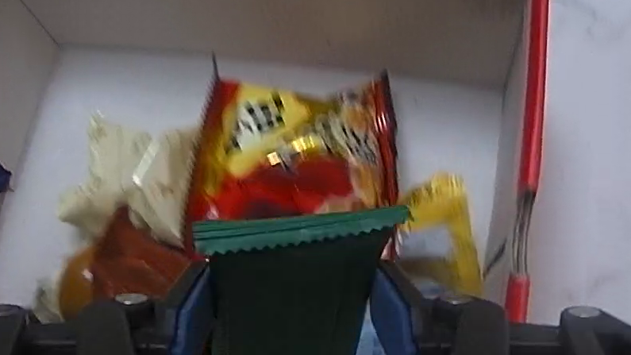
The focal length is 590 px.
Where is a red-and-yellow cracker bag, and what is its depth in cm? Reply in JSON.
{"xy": [273, 152], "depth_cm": 23.3}
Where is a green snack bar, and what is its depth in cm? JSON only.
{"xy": [290, 284], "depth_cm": 13.8}
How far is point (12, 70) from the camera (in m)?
0.316
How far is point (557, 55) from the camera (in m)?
0.304
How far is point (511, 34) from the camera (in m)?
0.252
